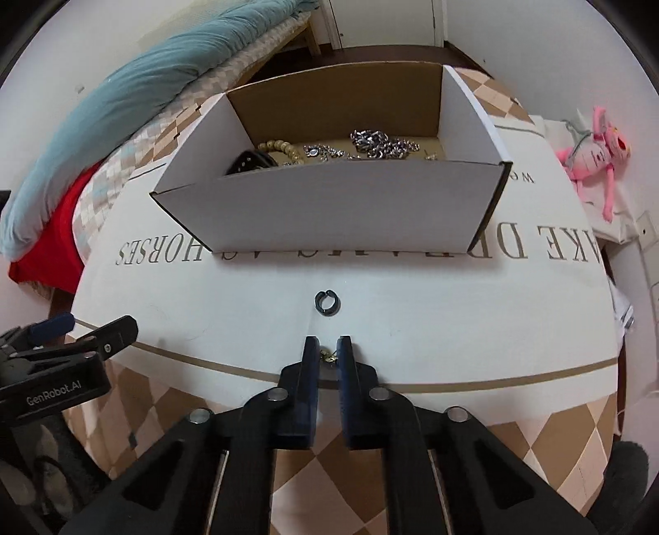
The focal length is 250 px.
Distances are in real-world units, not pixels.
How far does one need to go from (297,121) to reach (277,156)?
3.7cm

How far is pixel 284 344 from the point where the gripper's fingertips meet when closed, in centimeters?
2.6

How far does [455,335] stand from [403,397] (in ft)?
0.196

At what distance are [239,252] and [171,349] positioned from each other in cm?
8.6

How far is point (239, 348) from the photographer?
141 millimetres

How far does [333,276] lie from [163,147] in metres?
0.362

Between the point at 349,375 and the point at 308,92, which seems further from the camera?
the point at 308,92

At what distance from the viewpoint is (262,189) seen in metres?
0.106

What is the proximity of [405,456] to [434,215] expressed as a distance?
3.93 inches

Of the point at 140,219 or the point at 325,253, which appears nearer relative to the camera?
the point at 325,253

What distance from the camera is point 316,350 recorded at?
0.113m

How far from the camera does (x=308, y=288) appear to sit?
14.7 centimetres

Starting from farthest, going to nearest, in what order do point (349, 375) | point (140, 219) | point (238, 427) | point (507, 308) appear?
1. point (140, 219)
2. point (507, 308)
3. point (349, 375)
4. point (238, 427)

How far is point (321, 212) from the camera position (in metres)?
0.119

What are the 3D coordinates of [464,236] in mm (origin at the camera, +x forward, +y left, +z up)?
(120, -72, 23)

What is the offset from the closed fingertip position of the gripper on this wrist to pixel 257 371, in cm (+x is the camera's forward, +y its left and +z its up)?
(0.4, 4.1, -1.5)

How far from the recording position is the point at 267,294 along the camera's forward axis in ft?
0.497

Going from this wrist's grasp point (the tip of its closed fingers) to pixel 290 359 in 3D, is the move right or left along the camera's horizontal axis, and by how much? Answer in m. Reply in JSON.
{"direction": "left", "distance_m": 0.021}

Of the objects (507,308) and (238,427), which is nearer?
(238,427)

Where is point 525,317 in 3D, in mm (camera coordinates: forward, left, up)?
(112, -113, -22)

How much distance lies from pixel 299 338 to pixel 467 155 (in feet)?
0.463

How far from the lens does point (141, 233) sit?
8.42 inches

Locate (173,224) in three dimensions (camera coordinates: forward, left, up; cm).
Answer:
(20.3, 14.5, 5.3)

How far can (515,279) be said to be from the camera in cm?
12.2

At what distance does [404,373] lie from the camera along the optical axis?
117 millimetres

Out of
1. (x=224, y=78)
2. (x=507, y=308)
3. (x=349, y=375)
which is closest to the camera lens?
(x=349, y=375)

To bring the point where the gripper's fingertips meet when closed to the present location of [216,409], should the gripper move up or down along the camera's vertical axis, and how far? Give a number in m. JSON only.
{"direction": "down", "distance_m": 0.041}
